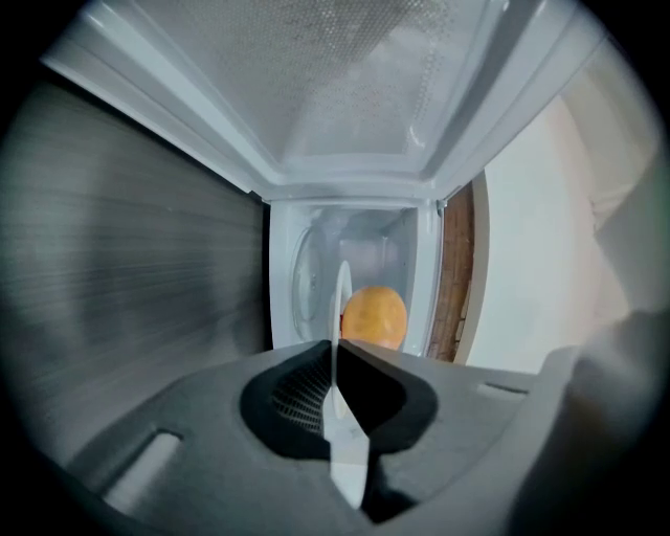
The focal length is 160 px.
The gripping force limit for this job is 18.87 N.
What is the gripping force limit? 18.87 N
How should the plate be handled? Keep a steady grip on its edge and hold it level so whatever is on it doesn't slide off.
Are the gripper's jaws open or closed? They are closed on the thin white object between them.
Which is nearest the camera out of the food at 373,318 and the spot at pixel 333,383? the spot at pixel 333,383
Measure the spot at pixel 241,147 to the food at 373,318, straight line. approx. 18.4 cm
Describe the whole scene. A gripper holds a thin white plate by its edge in front of an open white appliance that looks like a microwave. A round orange-yellow item is beside the plate. A grey surface is on the left, with a pale surface and a strip of brown on the right.
